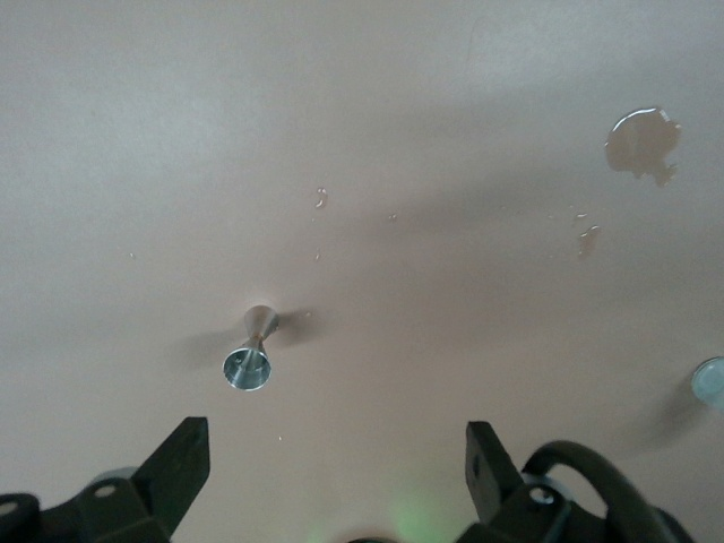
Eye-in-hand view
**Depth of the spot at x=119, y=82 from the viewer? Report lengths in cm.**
Roughly 44.3cm from the viewpoint.

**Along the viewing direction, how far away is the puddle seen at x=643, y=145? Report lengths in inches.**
Somewhere near 20.7in.

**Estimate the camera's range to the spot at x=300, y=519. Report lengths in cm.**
Roughly 65.8cm from the viewpoint.

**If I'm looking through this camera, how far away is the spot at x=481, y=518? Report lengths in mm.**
Roughly 135mm from the viewpoint.

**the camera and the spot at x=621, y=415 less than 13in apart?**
no

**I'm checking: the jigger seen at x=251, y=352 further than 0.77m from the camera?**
no

